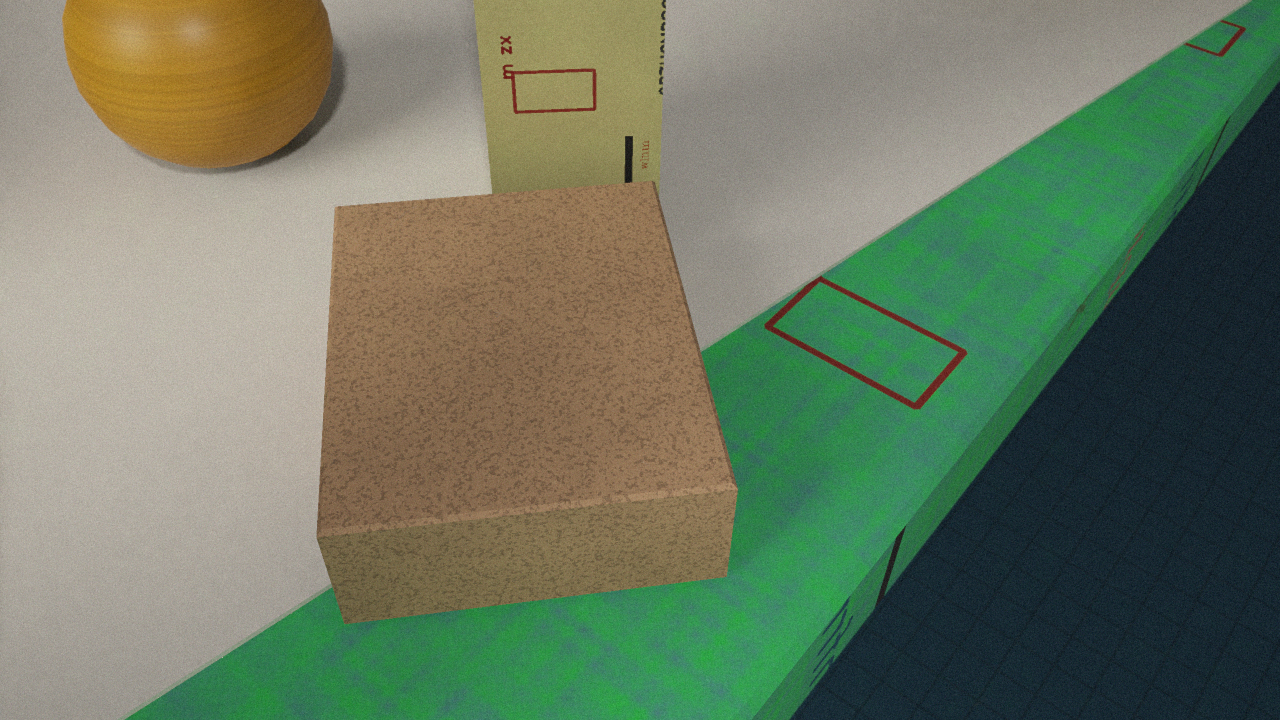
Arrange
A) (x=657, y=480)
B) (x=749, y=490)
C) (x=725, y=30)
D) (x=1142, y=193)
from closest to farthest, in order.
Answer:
(x=657, y=480) → (x=749, y=490) → (x=1142, y=193) → (x=725, y=30)

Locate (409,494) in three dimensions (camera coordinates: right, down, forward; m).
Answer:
(-0.036, 0.021, 0.176)

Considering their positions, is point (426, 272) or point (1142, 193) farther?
point (1142, 193)

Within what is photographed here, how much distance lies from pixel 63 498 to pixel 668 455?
4.52 inches

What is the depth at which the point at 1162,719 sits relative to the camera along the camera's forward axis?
3.762ft

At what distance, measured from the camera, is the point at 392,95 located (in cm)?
30.4

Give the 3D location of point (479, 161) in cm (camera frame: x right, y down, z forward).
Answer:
(-4.1, -5.0, 28.3)

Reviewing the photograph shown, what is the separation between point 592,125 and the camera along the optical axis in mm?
234

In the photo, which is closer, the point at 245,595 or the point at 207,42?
the point at 245,595

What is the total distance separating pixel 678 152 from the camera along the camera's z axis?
0.287m

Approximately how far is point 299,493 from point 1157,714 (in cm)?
116.4

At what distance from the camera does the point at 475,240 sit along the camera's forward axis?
0.220 meters

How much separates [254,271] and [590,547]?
11.6cm

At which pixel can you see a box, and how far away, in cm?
(514, 405), 19.0 cm

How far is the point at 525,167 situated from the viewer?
240 millimetres

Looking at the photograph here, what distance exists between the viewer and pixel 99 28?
24.1 cm

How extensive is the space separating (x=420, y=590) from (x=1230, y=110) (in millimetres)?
258

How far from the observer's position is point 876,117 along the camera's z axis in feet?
0.984
